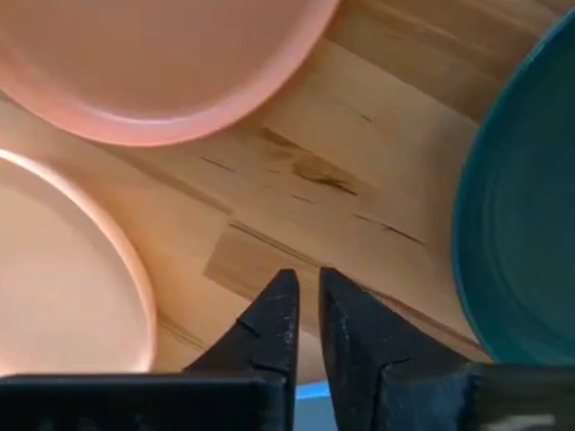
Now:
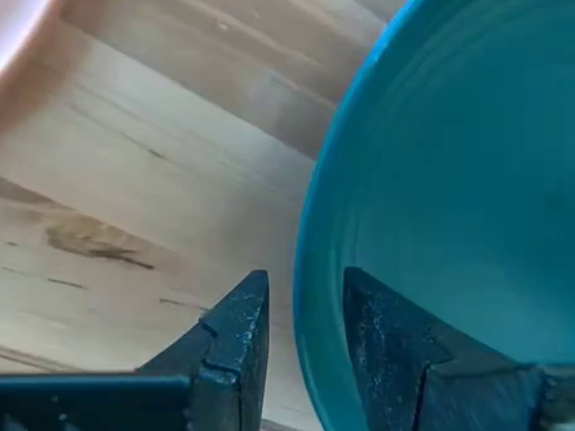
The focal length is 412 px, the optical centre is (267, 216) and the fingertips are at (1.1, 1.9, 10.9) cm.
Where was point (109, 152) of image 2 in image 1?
[337, 117]
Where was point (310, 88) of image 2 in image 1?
[483, 70]
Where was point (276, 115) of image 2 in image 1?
[453, 91]
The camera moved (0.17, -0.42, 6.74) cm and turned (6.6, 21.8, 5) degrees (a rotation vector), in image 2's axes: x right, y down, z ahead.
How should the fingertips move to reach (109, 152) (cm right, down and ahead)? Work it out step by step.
Match in image 1: (337, 117)
Lens distortion: small
Without the rotation = (337, 117) rotated by (-6.6, -21.8, -5) degrees = (172, 167)
Shift in x = 172 - 109 = 63 px
Pixels from centre = 172 - 267 = -95 px
Depth = (focal length * move right - pixels from centre * move ahead) / shift = (412 * 0.17 - (-95) * 6.74) / 63 = (70.04 - (-640.3)) / 63 = 710.34 / 63 = 11.3 cm
Right of the camera = (x - centre x) * depth / focal length = (109 - 267) * 11.3 / 412 = -4.3 cm
Down from the camera = (y - centre y) * depth / focal length = (152 - 216) * 11.3 / 412 = -1.8 cm
Offset = (right, down, depth) - fingertips = (-4.3, -1.8, 11.3) - (1.1, 1.9, 10.9) = (-5.4, -3.7, 0.4) cm
Would the fingertips close on that exact spot? no
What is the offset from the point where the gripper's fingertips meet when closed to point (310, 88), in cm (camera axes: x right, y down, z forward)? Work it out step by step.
Match in image 1: (483, 70)
Lens distortion: small
Without the rotation = (483, 70) rotated by (-6.6, -21.8, -5) degrees = (296, 125)
Shift in y = 125 - 88 = 37 px
Pixels from centre = 125 - 216 = -91 px
Depth = (focal length * move down - pixels from centre * move ahead) / shift = (412 * (-0.42) - (-91) * 6.74) / 37 = (-173.04 - (-613.34)) / 37 = 440.3 / 37 = 11.9 cm
Right of the camera = (x - centre x) * depth / focal length = (310 - 267) * 11.9 / 412 = 1.2 cm
Down from the camera = (y - centre y) * depth / focal length = (88 - 216) * 11.9 / 412 = -3.7 cm
Offset = (right, down, depth) - fingertips = (1.2, -3.7, 11.9) - (1.1, 1.9, 10.9) = (0.1, -5.6, 1.0) cm
Would the fingertips close on that exact spot? no
